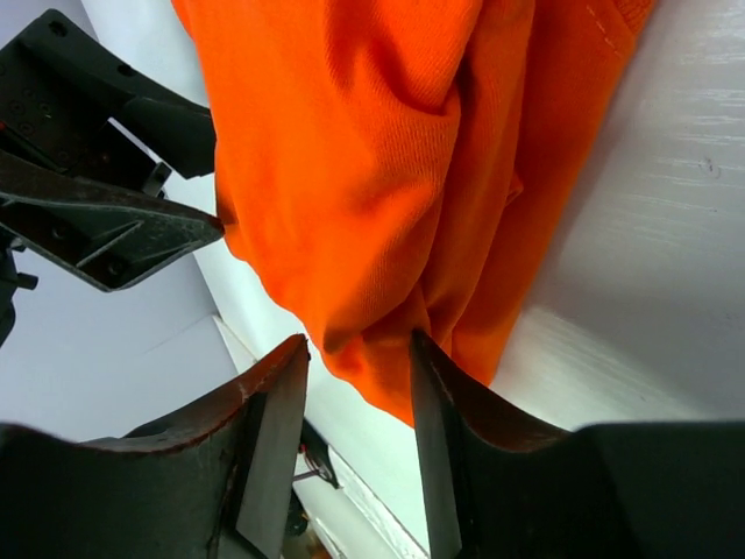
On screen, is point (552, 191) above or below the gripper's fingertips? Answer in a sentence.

Point (552, 191) appears above the gripper's fingertips in the photo.

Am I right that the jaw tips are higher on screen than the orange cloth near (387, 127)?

No.

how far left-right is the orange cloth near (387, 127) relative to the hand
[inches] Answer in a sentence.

I'd say 0.3in right.

